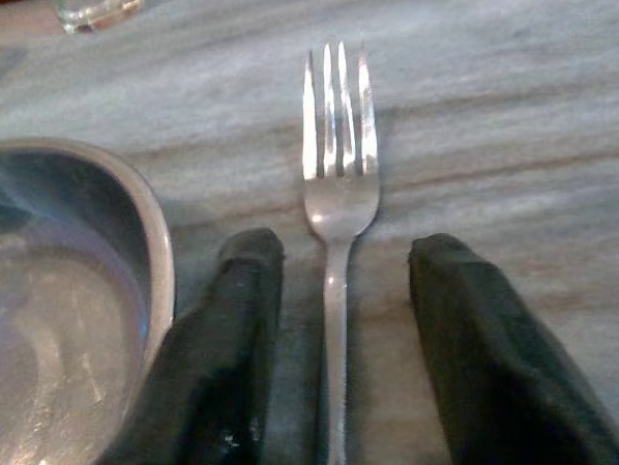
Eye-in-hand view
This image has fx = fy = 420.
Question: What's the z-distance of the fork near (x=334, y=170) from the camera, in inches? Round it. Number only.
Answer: 5

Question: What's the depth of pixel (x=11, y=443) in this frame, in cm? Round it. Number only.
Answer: 10

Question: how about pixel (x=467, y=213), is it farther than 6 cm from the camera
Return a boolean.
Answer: True

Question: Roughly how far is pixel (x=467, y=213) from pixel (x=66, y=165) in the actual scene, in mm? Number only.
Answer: 104

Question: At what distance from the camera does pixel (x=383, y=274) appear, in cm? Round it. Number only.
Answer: 10

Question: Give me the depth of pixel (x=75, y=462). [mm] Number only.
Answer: 92

